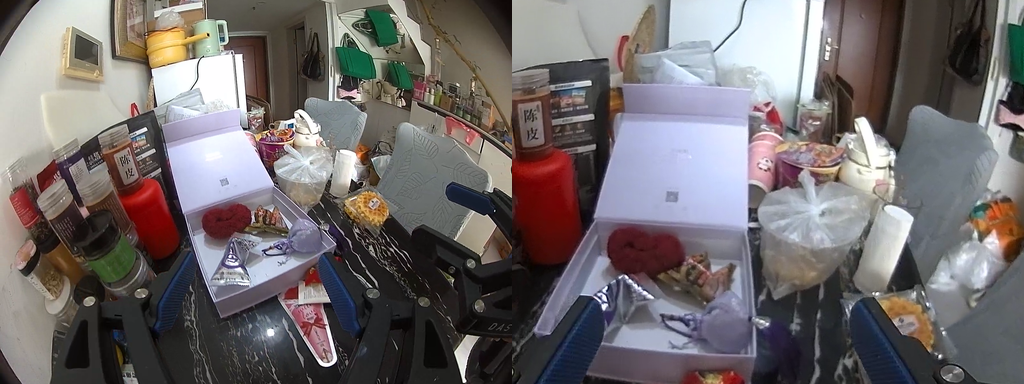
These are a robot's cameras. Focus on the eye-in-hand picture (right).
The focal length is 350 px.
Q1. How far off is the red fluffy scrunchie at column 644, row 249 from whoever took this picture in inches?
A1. Roughly 17.7 in.

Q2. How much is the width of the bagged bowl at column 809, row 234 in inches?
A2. Roughly 5.1 in.

